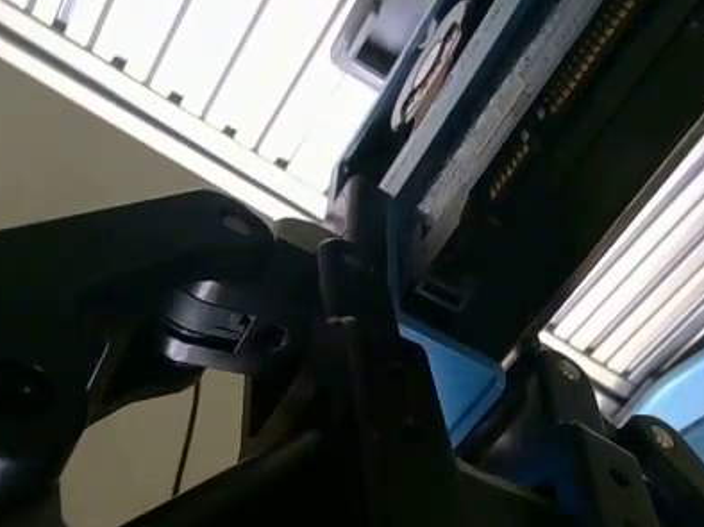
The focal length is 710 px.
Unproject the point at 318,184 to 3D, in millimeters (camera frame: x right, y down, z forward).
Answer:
(-22, -54, 493)

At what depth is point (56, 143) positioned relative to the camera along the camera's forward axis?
1.341 metres

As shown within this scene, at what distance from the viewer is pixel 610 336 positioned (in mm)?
535

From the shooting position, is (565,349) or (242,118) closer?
(242,118)

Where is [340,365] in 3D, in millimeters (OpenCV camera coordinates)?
(-1, 13, 91)

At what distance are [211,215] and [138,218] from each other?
1.2cm

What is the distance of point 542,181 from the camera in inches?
4.75

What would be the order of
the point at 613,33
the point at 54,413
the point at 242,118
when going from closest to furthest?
the point at 54,413
the point at 613,33
the point at 242,118

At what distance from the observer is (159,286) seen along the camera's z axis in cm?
9.8

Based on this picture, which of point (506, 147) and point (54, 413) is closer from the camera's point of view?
point (54, 413)

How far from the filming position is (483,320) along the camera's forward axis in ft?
0.419

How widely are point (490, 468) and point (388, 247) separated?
0.145 ft

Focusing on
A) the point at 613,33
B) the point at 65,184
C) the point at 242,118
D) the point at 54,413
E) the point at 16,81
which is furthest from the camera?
the point at 65,184

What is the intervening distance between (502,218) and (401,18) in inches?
13.30

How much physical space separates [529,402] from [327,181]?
385 mm

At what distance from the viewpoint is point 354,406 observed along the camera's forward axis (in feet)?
0.271

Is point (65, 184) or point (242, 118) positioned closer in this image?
point (242, 118)

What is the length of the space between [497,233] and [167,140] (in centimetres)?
39.9

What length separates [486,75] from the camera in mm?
139

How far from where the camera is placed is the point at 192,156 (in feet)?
1.606

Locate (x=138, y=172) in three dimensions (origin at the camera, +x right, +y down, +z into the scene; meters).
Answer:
(-0.393, -0.168, 1.345)

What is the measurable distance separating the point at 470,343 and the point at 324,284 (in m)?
0.035

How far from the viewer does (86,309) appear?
0.086 metres
